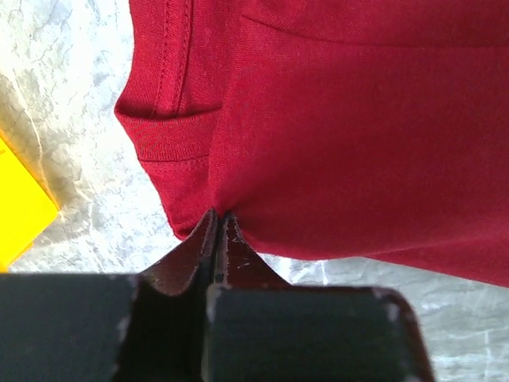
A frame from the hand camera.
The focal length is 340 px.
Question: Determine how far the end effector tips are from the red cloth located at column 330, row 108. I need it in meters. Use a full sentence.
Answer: The red cloth sits 0.067m from the gripper's fingertips.

